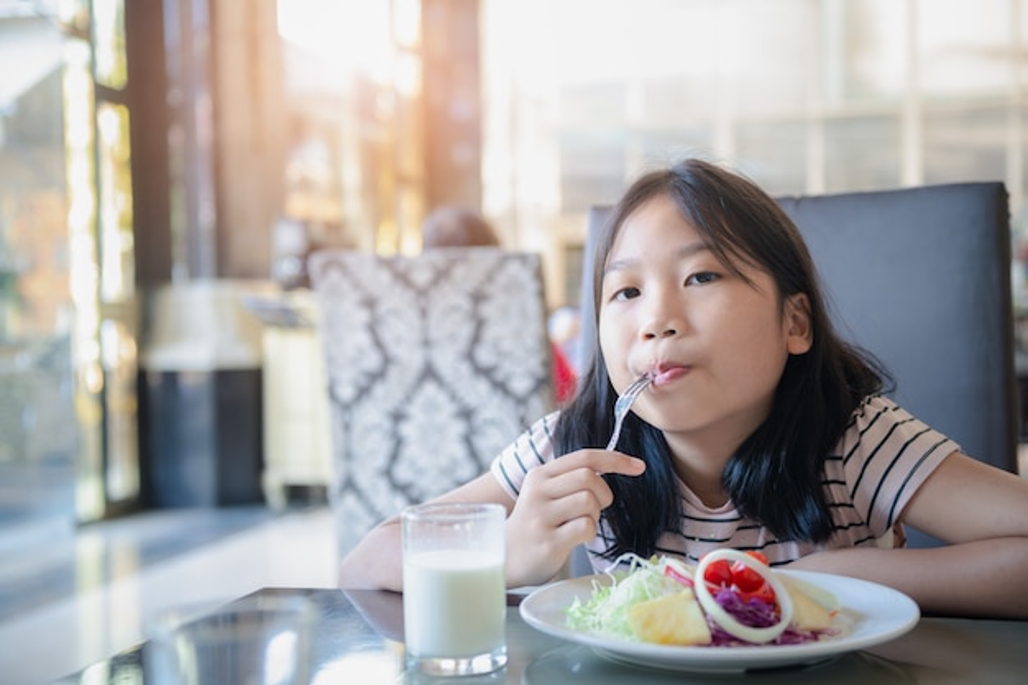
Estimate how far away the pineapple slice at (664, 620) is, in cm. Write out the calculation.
Opposite edges: (627, 619), (706, 619)
True span ≈ 4.4 cm
Span in the image = 706 − 627 = 79 px
Focal length ≈ 1140 px
Distance from the camera = focal length × true span ÷ span in the image = 1140 × 4.4 ÷ 79 = 63.5 cm
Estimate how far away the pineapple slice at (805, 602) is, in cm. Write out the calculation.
Opposite edges: (780, 574), (830, 628)
True span ≈ 4.4 cm
Span in the image = √((830 − 780)² + (628 − 574)²) = 74 px
Distance from the camera = focal length × true span ÷ span in the image = 1140 × 4.4 ÷ 74 = 67.8 cm
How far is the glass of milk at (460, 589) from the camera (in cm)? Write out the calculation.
Opposite edges: (453, 503), (454, 675)
True span ≈ 10.2 cm
Span in the image = √((454 − 453)² + (675 − 503)²) = 172 px
Distance from the camera = focal length × true span ÷ span in the image = 1140 × 10.2 ÷ 172 = 67.6 cm
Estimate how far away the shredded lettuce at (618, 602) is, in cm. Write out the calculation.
Opposite edges: (577, 630), (656, 558)
True span ≈ 6.5 cm
Span in the image = √((656 − 577)² + (630 − 558)²) = 107 px
Distance from the camera = focal length × true span ÷ span in the image = 1140 × 6.5 ÷ 107 = 69.3 cm
